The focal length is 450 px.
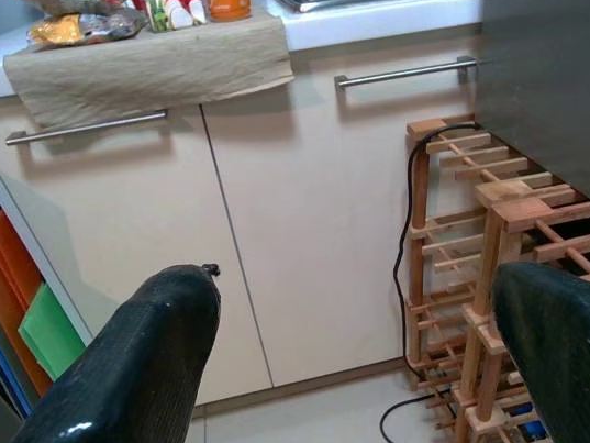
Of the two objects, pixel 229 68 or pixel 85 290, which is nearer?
pixel 229 68

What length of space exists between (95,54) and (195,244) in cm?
30.0

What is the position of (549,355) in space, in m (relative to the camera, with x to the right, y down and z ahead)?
(0.046, 0.024, 0.077)

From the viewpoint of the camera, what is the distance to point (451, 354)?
2.745 feet

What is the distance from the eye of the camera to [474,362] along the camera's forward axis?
0.592 m

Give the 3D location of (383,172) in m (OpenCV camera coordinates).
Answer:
(0.139, -0.077, 0.692)

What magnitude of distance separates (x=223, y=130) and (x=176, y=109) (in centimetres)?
6.6

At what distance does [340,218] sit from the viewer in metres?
0.726

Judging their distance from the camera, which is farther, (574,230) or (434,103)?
(434,103)

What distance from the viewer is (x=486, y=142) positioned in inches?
23.26

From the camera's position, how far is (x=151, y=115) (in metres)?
0.580

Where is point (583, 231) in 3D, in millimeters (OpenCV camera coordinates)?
(285, 10, 423)

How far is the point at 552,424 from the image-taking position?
76 millimetres

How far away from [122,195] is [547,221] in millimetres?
543

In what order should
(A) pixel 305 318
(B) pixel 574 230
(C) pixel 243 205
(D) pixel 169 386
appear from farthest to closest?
(A) pixel 305 318 > (C) pixel 243 205 > (B) pixel 574 230 > (D) pixel 169 386

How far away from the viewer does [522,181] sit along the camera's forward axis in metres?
0.480

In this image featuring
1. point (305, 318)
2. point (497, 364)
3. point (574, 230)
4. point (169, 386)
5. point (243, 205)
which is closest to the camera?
point (169, 386)

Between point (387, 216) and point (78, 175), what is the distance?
464mm

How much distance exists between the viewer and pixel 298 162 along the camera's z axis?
66.2cm

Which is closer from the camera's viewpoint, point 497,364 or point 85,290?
point 497,364

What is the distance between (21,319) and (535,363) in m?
0.761

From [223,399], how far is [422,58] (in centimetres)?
79.6

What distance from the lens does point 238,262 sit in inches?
29.26
